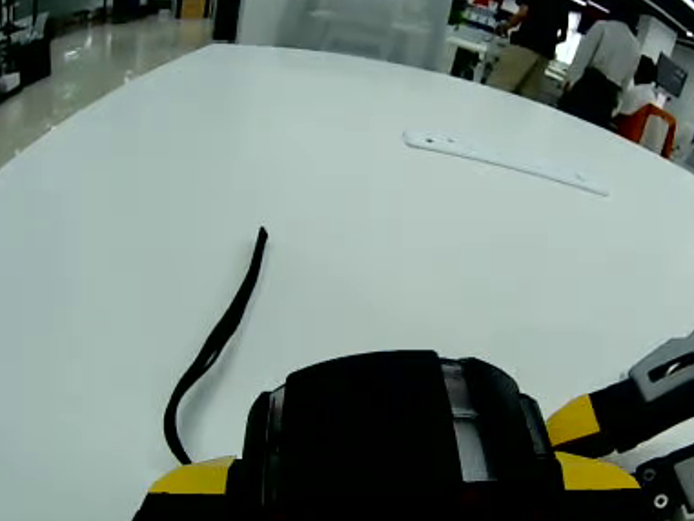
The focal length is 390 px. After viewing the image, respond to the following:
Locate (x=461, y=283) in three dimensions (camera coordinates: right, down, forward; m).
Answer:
(0.073, 0.015, 0.239)

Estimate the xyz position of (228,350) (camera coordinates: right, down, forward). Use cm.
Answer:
(-5.9, 4.3, 18.0)

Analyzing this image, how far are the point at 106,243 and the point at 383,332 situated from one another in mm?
192

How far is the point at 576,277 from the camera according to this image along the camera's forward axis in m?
0.262

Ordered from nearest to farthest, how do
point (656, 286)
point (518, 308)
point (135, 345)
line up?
point (135, 345), point (518, 308), point (656, 286)

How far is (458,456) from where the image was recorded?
69mm

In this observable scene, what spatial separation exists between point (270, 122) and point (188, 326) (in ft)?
0.938

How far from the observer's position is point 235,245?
241 mm

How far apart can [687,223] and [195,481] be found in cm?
68.1

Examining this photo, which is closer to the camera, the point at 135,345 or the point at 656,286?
the point at 135,345

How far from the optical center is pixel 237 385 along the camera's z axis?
0.545ft

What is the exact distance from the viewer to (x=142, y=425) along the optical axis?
142 millimetres

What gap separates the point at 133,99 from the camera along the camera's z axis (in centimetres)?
44.1

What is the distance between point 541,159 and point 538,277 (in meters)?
0.287

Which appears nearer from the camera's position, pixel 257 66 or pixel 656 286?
pixel 656 286

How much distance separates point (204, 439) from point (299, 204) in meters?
0.185

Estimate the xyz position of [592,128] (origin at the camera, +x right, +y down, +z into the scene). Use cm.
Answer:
(58.2, -33.2, 75.7)

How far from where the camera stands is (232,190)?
11.40 inches

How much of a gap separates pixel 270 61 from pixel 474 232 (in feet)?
1.912

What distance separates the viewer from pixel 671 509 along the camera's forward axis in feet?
0.258

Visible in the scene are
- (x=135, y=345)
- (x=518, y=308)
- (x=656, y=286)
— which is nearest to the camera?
(x=135, y=345)

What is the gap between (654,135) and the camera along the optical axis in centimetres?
225.7

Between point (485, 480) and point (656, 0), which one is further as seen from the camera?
point (656, 0)
